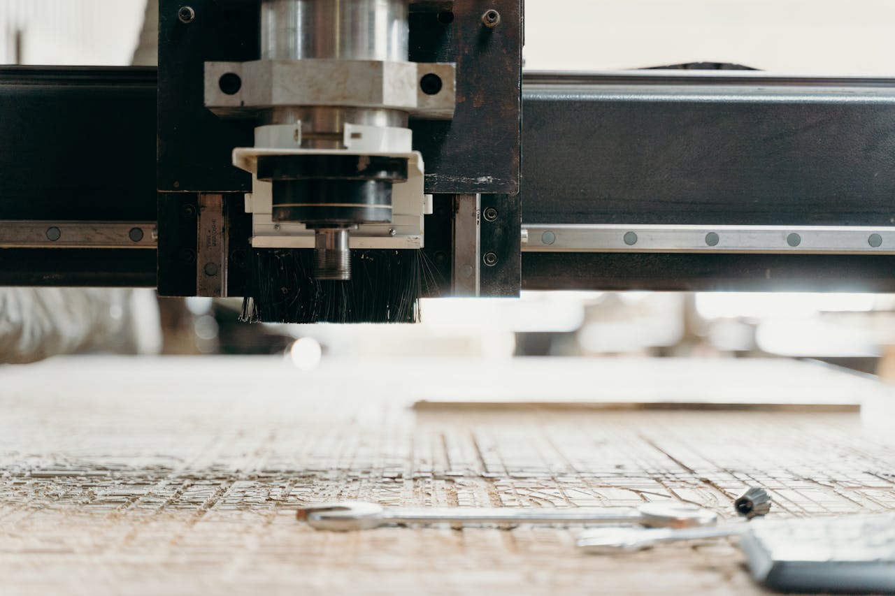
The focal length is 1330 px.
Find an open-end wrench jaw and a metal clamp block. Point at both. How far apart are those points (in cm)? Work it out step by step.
Open-end wrench jaw: pixel (342, 515), depth: about 82.6 cm
Metal clamp block: pixel (330, 86), depth: about 81.9 cm
Difference across the image: about 26.5 cm
Depth difference = 82.6 - 81.9 = 0.7 cm
Distance = sqrt(difference across the image^2 + depth difference^2) = sqrt(26.5^2 + 0.7^2) = 26.5 cm
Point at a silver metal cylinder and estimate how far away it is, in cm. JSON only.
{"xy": [332, 254], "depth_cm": 87.6}
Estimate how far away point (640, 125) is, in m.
1.00
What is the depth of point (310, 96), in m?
0.82
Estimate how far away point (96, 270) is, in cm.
104.9
